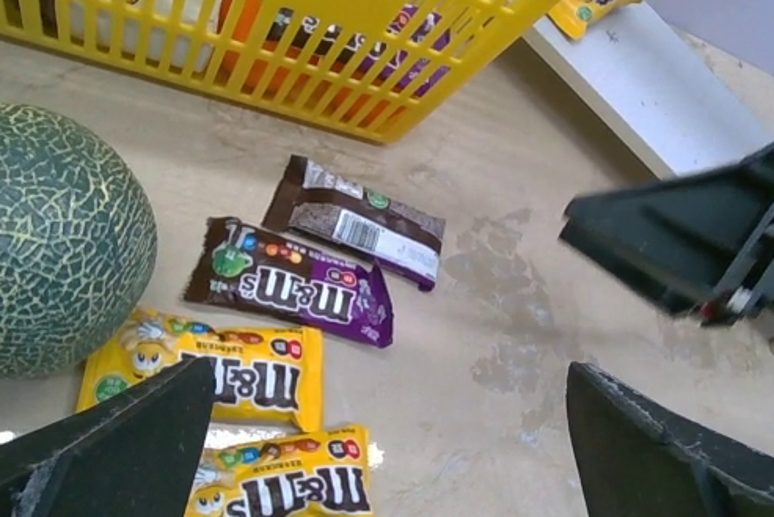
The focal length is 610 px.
If a radar at the camera scanned the scene, which of the brown packet seen at (314, 201) or the green melon-like ball seen at (32, 228) would give the shorter echo delay?
The green melon-like ball.
If the arm slides the green melon-like ball seen at (32, 228) to the right in the image, does that move it toward or away from the brown packet seen at (314, 201)?
Toward.
After rotating the image 180 degrees, is the yellow packet seen at (262, 491) on the right or left of the green melon-like ball seen at (32, 228)?
Left.
